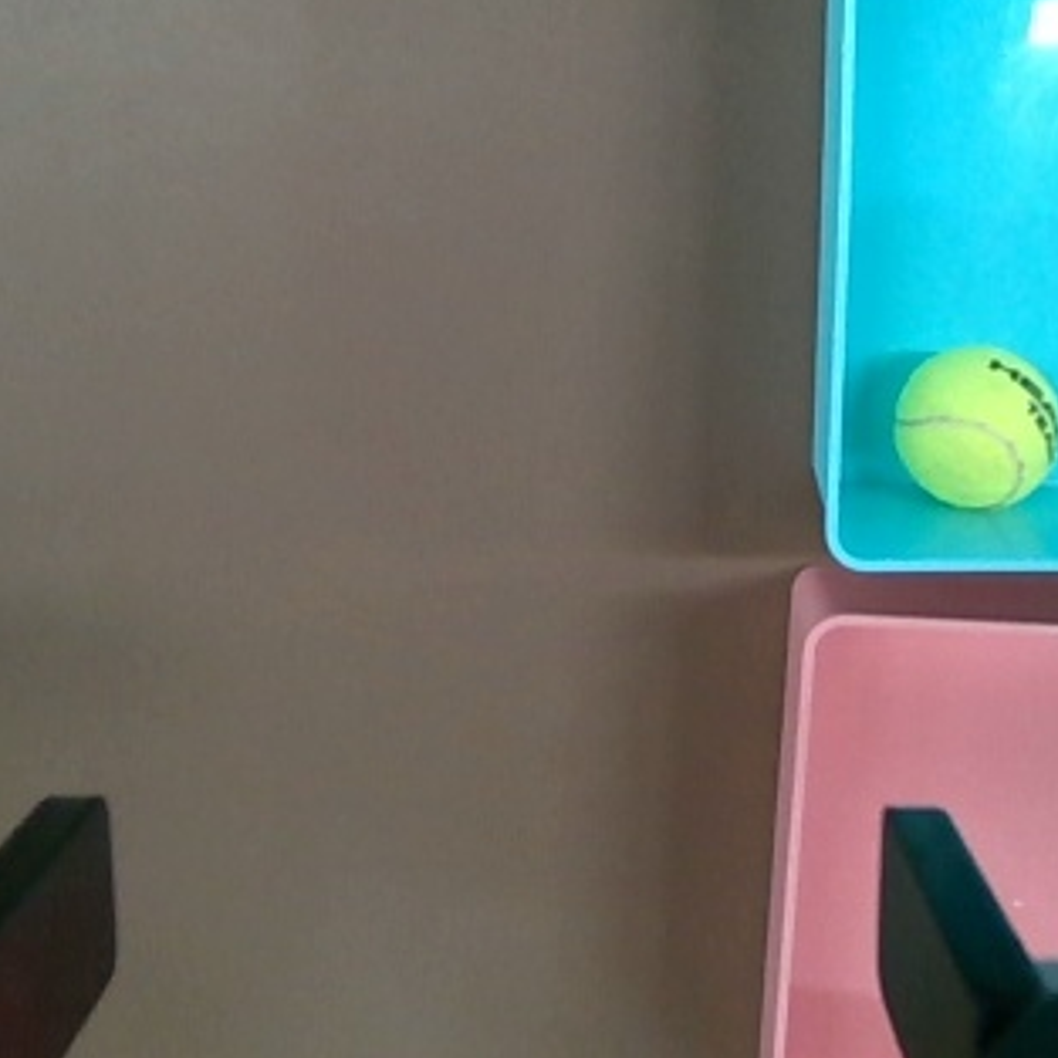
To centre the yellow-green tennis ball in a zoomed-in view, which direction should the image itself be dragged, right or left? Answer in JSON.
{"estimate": "left"}
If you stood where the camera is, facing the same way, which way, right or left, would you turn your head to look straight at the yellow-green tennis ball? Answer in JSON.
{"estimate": "right"}
